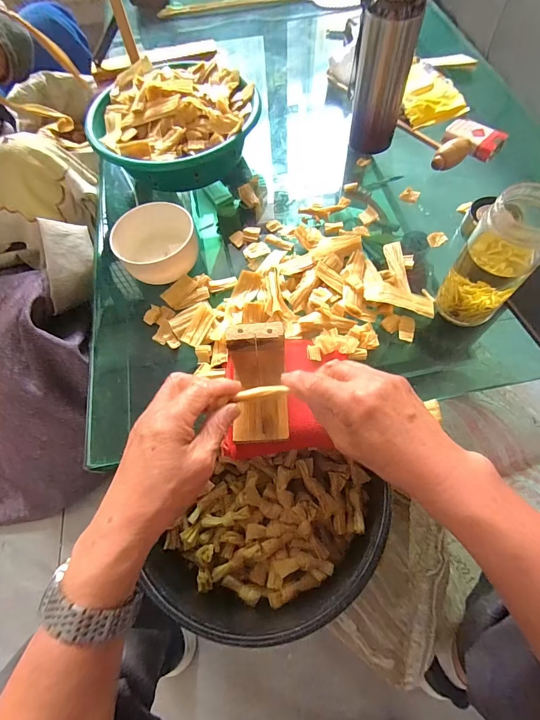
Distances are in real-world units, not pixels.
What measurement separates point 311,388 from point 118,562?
0.602ft

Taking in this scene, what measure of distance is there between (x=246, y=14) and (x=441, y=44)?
45.4 centimetres

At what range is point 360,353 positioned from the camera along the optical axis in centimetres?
42.0

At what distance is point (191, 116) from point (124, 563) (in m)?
0.57

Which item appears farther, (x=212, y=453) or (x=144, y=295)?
(x=144, y=295)

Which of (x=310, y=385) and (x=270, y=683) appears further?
(x=270, y=683)

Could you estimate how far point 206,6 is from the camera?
862mm

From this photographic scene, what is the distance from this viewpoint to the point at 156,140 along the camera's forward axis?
508 millimetres

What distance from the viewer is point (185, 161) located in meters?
0.49

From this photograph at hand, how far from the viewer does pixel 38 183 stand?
23.80 inches

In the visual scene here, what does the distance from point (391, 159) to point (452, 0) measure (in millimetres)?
619

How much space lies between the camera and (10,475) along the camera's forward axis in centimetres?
71.7

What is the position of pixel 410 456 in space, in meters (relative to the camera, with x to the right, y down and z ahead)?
(0.103, 0.071, 0.253)

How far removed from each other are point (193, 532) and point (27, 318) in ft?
1.28

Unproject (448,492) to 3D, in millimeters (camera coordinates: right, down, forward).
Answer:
(126, 94, 244)

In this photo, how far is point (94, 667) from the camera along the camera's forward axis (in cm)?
21.2

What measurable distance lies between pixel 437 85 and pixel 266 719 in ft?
3.81

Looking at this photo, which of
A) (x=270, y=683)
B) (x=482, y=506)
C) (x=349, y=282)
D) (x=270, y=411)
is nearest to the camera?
(x=482, y=506)

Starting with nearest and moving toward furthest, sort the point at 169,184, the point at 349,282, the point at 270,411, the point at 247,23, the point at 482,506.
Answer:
1. the point at 482,506
2. the point at 270,411
3. the point at 349,282
4. the point at 169,184
5. the point at 247,23

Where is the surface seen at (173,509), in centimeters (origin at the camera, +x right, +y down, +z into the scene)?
(-6.8, 10.6, 24.4)

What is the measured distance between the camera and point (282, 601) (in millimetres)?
437

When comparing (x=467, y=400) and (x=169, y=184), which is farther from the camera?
(x=467, y=400)

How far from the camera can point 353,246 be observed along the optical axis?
47.0 centimetres
